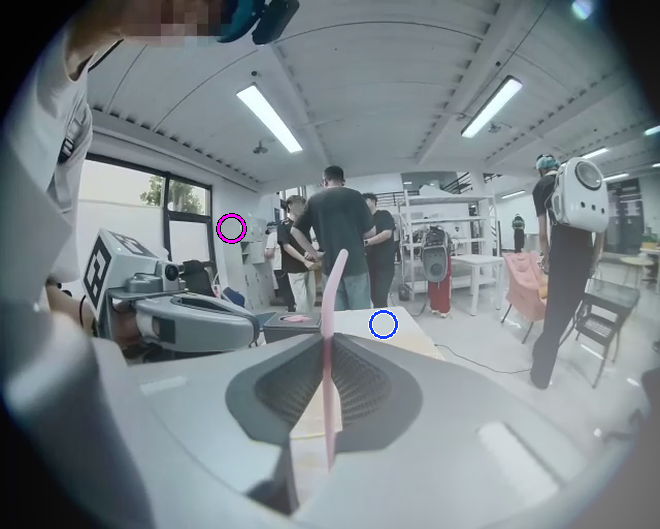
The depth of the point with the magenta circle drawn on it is 2.59 metres.
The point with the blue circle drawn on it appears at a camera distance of 0.62 metres.
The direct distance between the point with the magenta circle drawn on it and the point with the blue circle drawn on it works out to 2.95 metres.
